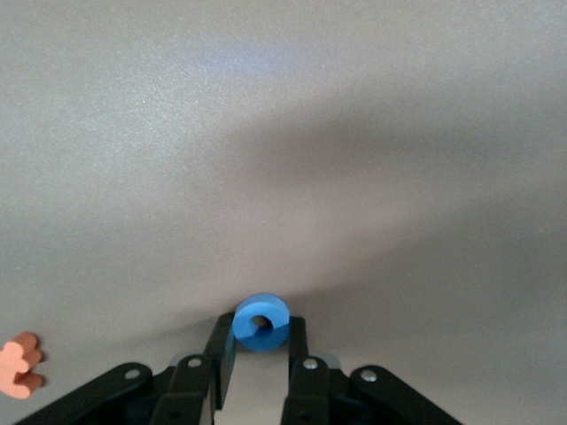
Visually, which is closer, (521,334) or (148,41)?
(148,41)

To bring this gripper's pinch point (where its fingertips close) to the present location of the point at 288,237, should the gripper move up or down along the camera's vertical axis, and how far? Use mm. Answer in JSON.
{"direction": "up", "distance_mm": 50}

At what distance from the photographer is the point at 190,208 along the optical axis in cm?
14.5

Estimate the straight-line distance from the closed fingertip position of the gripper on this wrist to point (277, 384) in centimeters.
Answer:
2.4

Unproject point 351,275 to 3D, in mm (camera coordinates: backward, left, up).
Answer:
(-150, -29, -27)

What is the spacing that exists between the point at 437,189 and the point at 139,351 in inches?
6.04

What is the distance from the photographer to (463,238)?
0.472 ft

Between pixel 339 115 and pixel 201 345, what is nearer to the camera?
pixel 339 115

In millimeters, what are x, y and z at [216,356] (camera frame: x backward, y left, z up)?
(-125, 25, -52)

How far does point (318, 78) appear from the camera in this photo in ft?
0.430

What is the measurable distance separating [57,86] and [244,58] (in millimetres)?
76

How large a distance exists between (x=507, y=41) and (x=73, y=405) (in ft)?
0.614

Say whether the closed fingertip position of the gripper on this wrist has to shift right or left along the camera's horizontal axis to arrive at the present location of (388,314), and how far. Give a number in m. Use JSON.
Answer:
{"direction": "right", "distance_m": 0.057}

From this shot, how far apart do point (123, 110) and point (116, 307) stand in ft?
0.290

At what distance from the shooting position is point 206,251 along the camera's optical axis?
0.490 ft

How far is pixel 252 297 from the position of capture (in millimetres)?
152

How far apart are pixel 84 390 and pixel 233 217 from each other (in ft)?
0.255

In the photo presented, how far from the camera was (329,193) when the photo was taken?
141 mm

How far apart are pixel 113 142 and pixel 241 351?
4.24 inches

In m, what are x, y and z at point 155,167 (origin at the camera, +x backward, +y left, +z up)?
(-0.142, 0.054, 0.019)

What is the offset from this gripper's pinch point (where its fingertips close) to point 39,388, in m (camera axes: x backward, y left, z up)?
(-0.006, 0.112, -0.027)

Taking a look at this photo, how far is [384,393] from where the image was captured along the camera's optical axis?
0.331ft

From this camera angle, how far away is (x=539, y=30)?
0.408ft

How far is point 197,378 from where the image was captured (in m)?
0.110
